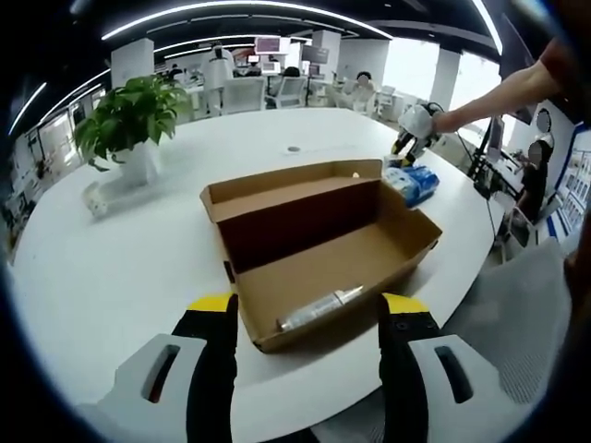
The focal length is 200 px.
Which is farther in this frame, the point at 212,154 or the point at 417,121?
the point at 212,154

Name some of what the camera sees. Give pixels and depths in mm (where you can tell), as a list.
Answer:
- white table [112,277]
- brown cardboard shoe box [314,249]: 317 mm
- potted plant [129,121]
- grey chair [517,304]

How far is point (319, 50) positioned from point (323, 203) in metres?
4.03

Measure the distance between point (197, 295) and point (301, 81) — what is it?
289.6cm

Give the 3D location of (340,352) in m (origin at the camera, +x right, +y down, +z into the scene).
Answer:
(0.046, 0.174, 0.201)

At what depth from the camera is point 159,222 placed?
0.33 meters

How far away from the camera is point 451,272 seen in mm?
292

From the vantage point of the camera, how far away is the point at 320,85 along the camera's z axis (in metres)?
3.54

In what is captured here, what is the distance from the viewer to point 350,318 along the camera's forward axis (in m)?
0.24

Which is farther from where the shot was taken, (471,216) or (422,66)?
(422,66)

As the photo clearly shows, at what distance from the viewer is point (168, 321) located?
0.20m

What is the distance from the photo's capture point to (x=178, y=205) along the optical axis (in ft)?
1.22

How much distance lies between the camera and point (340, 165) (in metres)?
0.45

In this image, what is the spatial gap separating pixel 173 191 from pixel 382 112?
4.74 m

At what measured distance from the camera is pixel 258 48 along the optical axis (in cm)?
229.3

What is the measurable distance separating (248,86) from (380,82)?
4.43 metres

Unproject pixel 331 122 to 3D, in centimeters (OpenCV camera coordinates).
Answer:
(14.0, -45.5, 88.8)

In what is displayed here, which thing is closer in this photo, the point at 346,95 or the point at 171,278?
the point at 171,278
